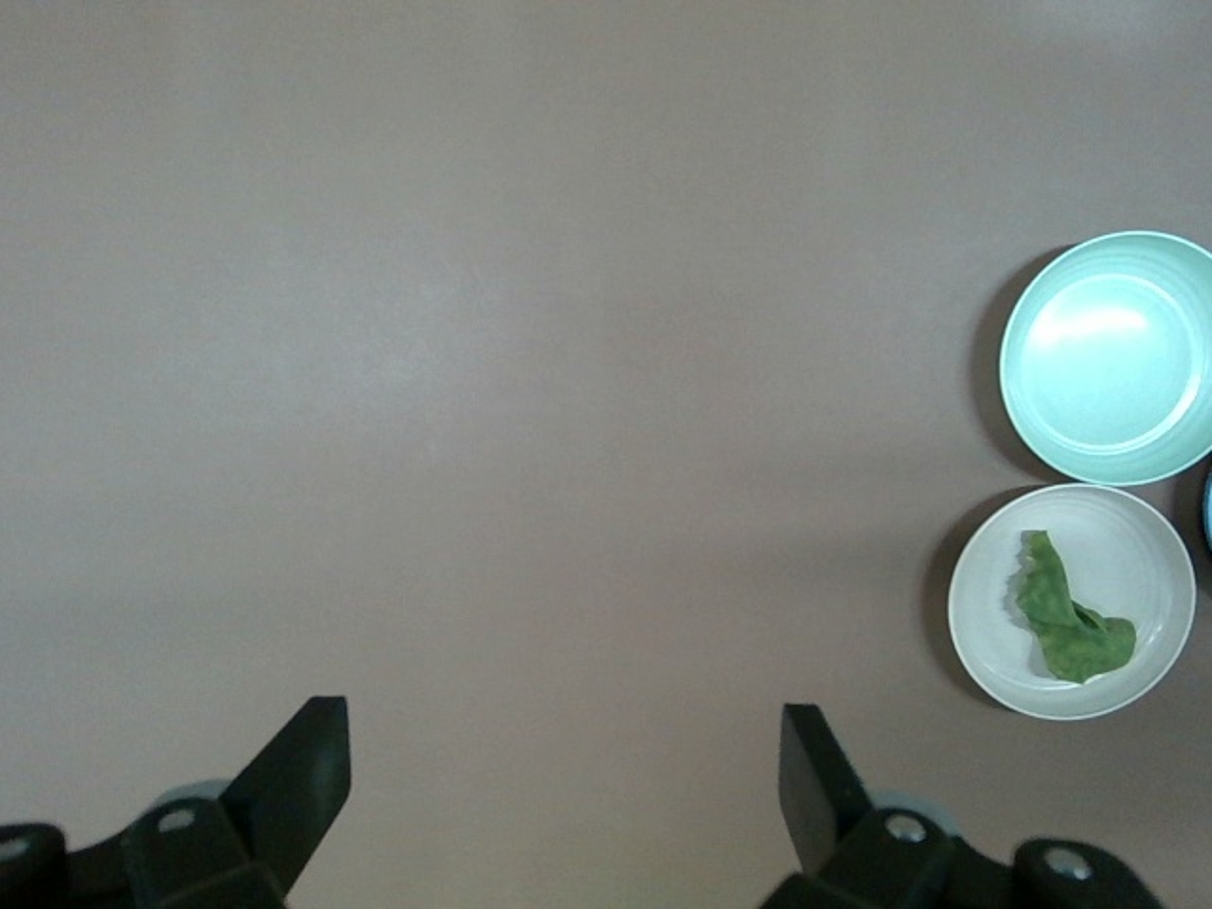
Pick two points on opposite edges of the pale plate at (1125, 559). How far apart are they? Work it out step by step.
Real size: about 19.5 cm
Opposite edges: (1072, 485), (1072, 718)
Size in pixels = 718 - 485 = 233 px
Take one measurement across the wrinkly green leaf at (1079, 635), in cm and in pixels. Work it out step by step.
Real size: about 10.5 cm
Opposite edges: (1024, 576), (1112, 670)
Size in pixels = sqrt((1112 - 1024)^2 + (670 - 576)^2) = 129 px
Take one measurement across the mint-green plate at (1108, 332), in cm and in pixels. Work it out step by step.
Real size: about 19.4 cm
Opposite edges: (1105, 235), (1105, 483)
Size in pixels = 483 - 235 = 248 px
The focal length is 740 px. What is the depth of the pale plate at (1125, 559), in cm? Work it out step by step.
Depth = focal length * real size / size in pixels = 740 * 19.5 / 233 = 61.9 cm
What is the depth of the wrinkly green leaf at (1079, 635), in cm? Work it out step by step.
Depth = focal length * real size / size in pixels = 740 * 10.5 / 129 = 60.2 cm
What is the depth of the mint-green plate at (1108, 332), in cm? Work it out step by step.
Depth = focal length * real size / size in pixels = 740 * 19.4 / 248 = 57.9 cm
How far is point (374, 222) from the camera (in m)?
0.596
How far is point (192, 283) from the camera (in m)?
0.603
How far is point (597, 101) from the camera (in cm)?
58.3
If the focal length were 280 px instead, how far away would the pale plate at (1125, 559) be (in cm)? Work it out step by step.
Depth = focal length * real size / size in pixels = 280 * 19.5 / 233 = 23.4 cm
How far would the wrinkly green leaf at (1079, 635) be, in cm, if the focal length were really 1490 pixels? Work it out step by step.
Depth = focal length * real size / size in pixels = 1490 * 10.5 / 129 = 121.3 cm
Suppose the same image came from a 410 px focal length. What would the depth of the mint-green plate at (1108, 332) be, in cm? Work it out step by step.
Depth = focal length * real size / size in pixels = 410 * 19.4 / 248 = 32.1 cm
